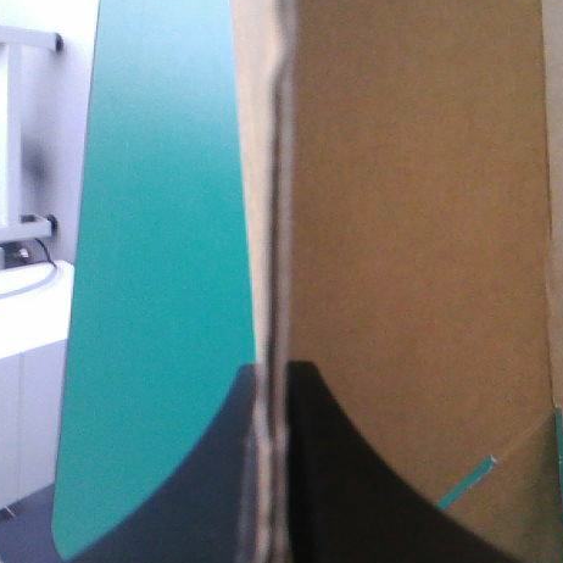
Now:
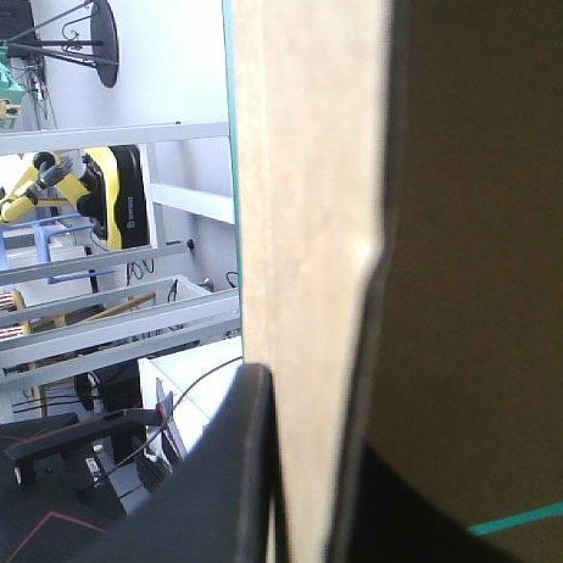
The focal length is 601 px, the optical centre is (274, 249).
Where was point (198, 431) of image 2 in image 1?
out of view
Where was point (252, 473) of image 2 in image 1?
on the gripper
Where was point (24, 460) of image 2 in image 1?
out of view
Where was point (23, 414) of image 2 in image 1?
out of view
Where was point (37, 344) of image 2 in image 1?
out of view
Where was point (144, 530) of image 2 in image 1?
on the gripper
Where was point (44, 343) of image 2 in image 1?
out of view
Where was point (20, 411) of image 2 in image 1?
out of view
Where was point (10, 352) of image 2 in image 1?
out of view
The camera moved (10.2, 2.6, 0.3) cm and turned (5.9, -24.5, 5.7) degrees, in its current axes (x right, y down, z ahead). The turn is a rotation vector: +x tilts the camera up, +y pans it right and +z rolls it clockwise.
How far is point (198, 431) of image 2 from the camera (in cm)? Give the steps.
In image 1: out of view, so can't triangulate
Depth by eye ≈ 140.3 cm
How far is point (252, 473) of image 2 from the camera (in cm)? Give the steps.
In image 1: it moves with the camera, so can't triangulate
Depth by eye ≈ 7.9 cm
